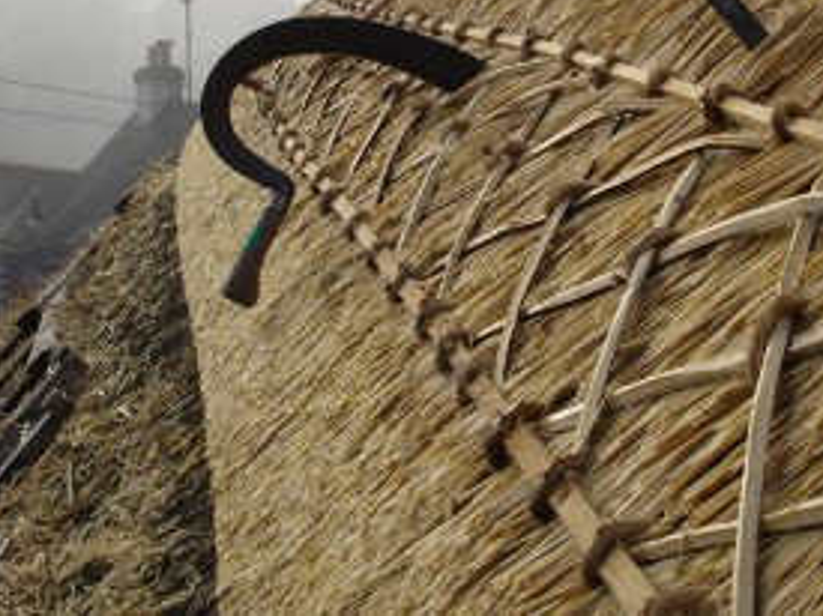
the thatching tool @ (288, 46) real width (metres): 0.30
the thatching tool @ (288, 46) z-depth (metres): 2.42
